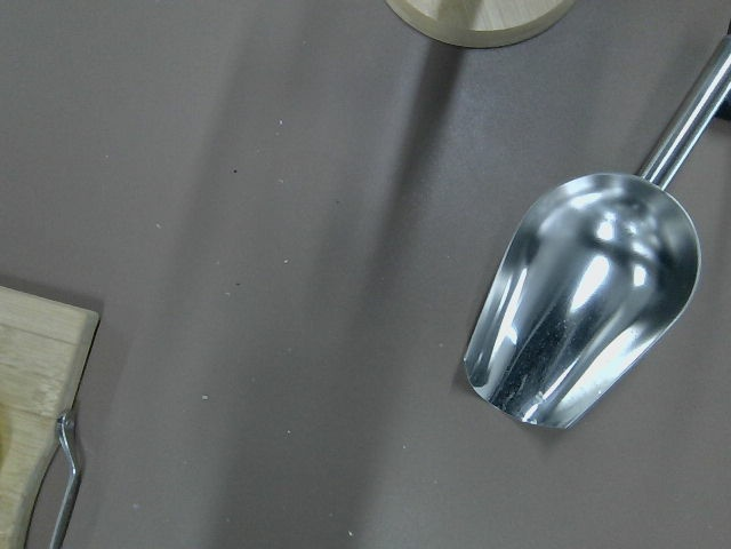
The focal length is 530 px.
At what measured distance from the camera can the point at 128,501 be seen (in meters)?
0.318

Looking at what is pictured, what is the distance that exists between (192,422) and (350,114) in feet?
0.716

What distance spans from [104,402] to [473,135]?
11.27 inches

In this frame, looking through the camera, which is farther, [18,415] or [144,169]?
[144,169]

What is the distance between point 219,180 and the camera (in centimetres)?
34.3

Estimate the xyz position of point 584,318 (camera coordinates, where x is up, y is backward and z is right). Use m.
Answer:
(-0.025, -0.294, 0.121)

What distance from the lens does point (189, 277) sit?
1.100 feet

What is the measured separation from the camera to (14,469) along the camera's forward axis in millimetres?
306

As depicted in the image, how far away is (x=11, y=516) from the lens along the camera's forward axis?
30.3 centimetres

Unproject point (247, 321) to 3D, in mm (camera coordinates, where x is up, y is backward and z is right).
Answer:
(-31, -330, -75)

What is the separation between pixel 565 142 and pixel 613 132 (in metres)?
0.031

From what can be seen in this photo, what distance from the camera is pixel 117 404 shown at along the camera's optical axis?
0.326 meters

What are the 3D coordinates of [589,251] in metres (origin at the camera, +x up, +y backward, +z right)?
(0.012, -0.295, 0.124)

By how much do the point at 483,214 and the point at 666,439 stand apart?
17.1cm

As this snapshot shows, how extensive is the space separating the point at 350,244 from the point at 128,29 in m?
0.214

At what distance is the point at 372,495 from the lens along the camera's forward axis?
1.028 ft

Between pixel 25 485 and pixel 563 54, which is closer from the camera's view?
pixel 25 485

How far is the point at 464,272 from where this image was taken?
0.329 metres

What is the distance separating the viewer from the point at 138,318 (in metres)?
0.333

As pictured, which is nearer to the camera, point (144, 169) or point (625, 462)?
point (625, 462)

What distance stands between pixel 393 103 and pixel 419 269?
11.1 cm
